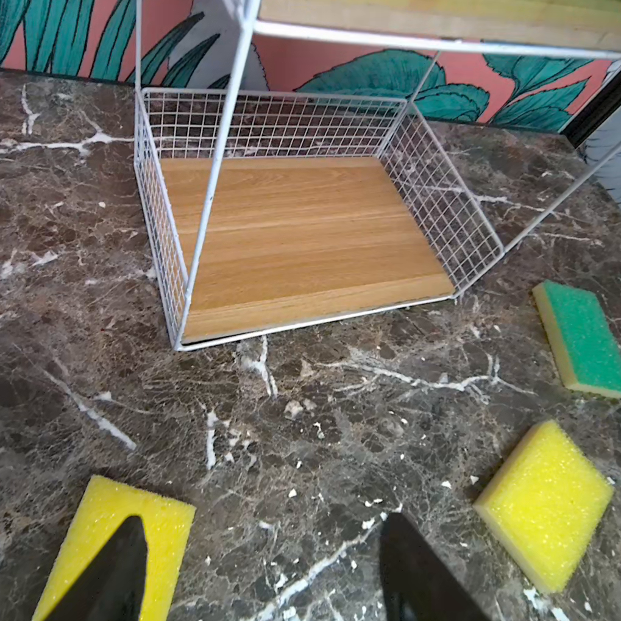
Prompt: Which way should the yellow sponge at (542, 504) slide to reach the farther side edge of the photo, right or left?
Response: left

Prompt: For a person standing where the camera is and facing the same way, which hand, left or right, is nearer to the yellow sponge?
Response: right

